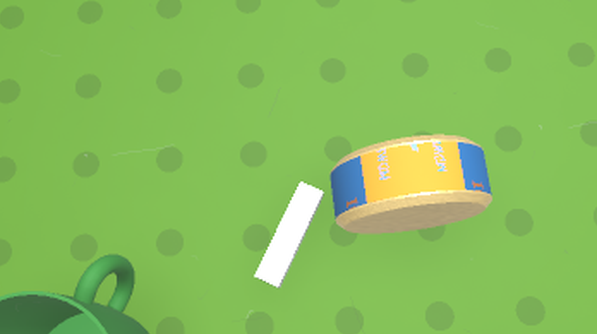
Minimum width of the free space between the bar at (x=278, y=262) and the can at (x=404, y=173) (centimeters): 1.4 centimeters
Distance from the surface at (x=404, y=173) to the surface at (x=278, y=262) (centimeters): 10.5 centimeters
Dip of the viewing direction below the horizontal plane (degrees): 74 degrees
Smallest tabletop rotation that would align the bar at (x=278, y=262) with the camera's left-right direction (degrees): 65 degrees
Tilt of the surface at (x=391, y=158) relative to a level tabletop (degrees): 17 degrees
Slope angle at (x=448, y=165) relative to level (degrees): 20 degrees
